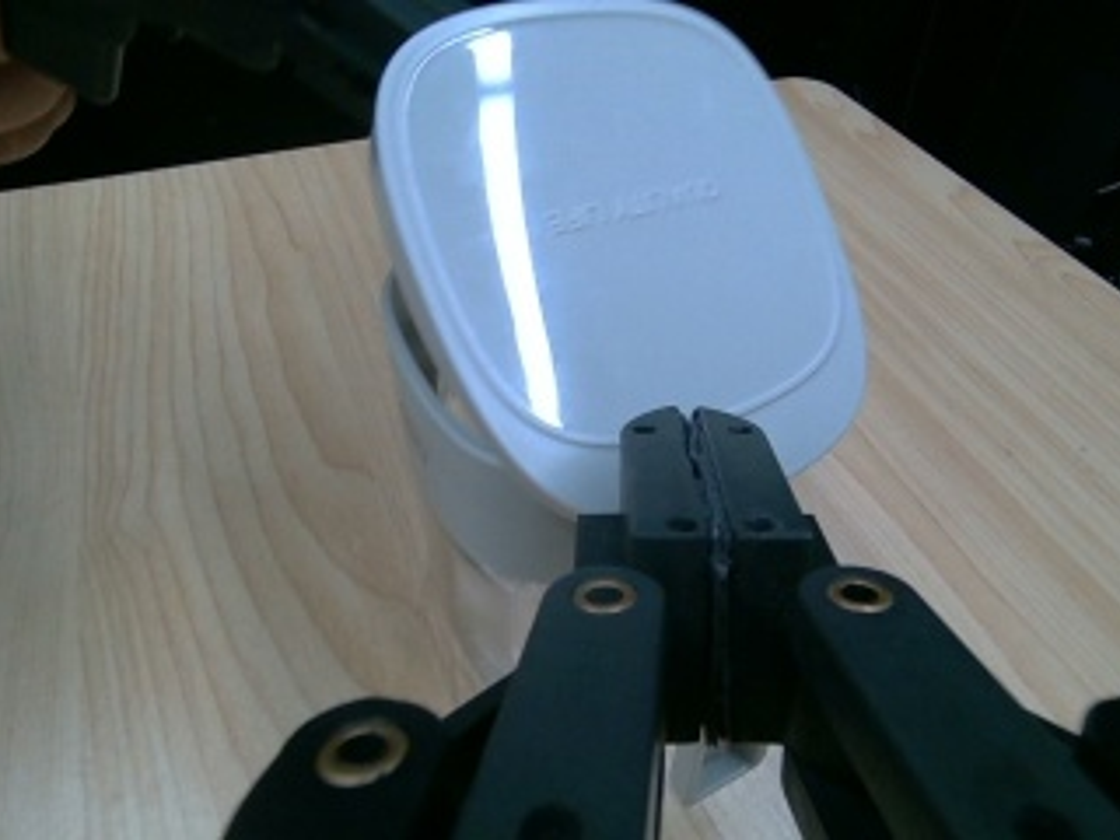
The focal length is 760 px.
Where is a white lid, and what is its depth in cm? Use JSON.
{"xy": [624, 271], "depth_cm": 13.1}
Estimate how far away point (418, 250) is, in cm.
12.0
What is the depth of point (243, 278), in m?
0.315
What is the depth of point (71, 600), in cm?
21.3
